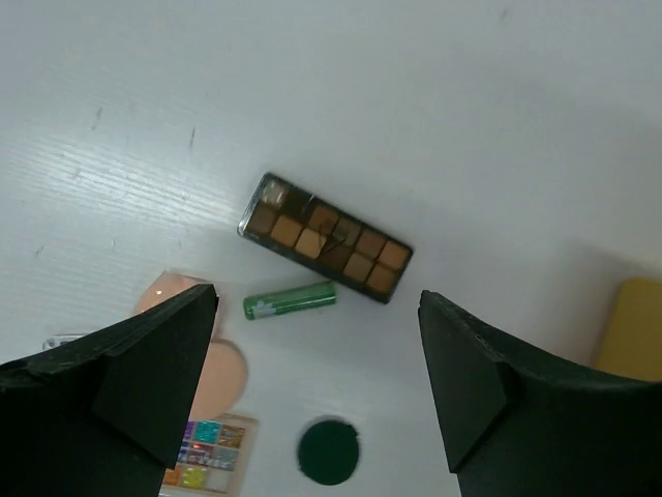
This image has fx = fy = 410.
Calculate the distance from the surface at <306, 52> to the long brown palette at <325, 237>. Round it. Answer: 0.14m
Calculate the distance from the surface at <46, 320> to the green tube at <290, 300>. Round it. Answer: 0.18m
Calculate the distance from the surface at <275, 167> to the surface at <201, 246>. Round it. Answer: 0.08m
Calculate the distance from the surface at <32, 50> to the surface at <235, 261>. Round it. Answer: 0.20m
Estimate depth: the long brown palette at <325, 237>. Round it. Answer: 0.32m
